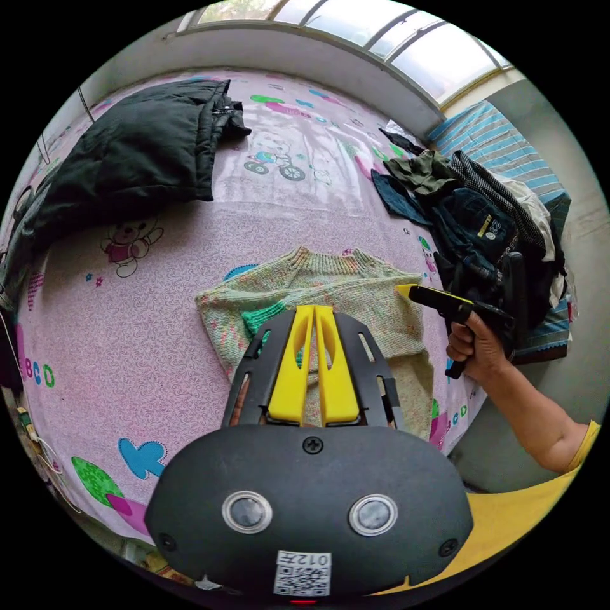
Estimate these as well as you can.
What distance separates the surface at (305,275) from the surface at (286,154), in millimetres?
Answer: Around 358 mm
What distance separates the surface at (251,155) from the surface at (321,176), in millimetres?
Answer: Around 184 mm
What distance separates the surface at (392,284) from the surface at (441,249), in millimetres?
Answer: Around 449 mm
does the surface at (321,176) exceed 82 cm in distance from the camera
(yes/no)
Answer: No
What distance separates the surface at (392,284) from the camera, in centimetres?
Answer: Around 32.3 cm
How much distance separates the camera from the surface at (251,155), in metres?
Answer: Around 0.321 m
